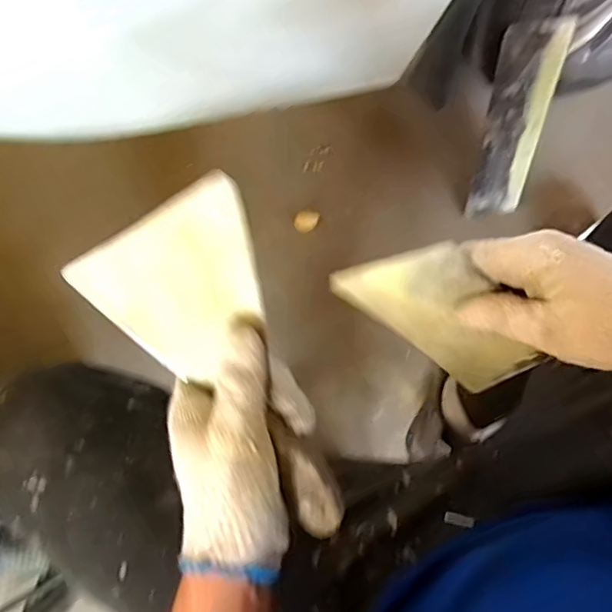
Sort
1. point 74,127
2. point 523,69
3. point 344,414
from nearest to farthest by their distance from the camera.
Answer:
point 74,127
point 523,69
point 344,414

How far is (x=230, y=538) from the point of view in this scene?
0.284 meters

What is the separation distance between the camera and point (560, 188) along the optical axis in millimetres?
869

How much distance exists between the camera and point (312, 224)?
2.908ft

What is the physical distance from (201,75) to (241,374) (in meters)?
0.420

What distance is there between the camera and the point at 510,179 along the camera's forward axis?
84.5 centimetres

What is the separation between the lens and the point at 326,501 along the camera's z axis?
0.329 meters

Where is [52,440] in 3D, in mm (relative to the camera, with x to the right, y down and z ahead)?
(-176, 94, 387)

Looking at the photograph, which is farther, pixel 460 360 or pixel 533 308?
pixel 460 360

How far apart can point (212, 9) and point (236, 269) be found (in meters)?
0.361

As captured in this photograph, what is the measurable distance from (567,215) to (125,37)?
692 millimetres

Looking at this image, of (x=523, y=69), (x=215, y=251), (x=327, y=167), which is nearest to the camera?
(x=215, y=251)

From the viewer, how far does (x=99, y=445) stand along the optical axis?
1.300 ft

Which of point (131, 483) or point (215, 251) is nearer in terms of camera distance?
point (215, 251)

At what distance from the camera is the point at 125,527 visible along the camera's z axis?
38.3 centimetres

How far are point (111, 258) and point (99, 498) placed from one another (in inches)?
7.13

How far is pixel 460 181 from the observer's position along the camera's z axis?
2.977 feet

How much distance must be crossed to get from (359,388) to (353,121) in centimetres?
43.7

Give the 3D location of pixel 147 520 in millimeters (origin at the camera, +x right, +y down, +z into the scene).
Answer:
(-112, 150, 390)

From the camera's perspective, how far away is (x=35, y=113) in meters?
0.589

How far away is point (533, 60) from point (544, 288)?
51.8 centimetres

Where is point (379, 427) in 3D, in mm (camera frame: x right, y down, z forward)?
(109, 181, 824)
